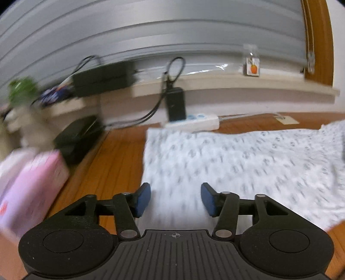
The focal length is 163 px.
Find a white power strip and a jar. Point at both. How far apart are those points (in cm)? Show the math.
White power strip: at (194, 123), depth ≈ 34.5 cm
Jar: at (251, 62), depth ≈ 34.4 cm
Offset in the image plane ≈ 22.5 cm
Depth offset = 34.5 - 34.4 = 0.1 cm
Total distance = √(offset in the image plane² + depth offset²) = √(22.5² + 0.1²) = 22.5 cm
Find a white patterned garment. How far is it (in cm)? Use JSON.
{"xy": [248, 163], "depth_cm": 22.4}
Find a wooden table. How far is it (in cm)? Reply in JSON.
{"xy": [112, 163], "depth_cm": 28.0}
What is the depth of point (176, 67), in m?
0.403
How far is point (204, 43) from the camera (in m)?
0.395
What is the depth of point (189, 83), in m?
0.348
